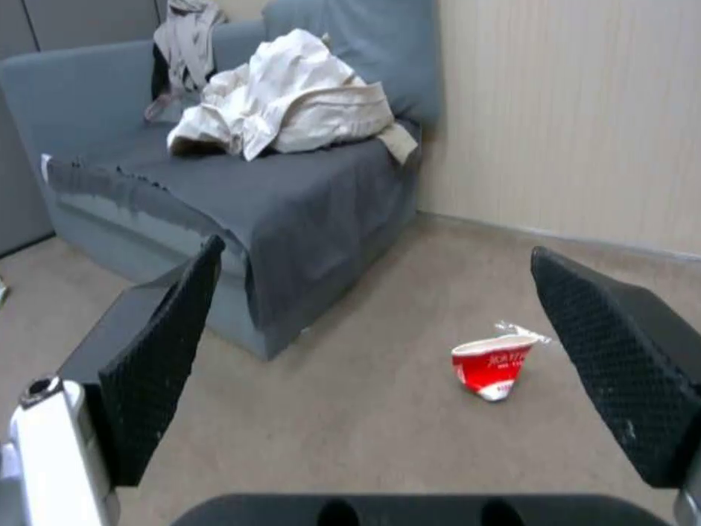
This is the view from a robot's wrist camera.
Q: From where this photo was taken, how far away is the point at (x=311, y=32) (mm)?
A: 1193 millimetres
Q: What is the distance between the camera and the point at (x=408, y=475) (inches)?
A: 23 inches
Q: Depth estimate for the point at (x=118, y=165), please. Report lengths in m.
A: 1.02 metres
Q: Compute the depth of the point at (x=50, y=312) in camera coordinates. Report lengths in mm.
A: 1131 millimetres
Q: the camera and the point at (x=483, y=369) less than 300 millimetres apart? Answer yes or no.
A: no
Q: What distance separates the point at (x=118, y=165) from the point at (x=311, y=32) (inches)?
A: 26 inches
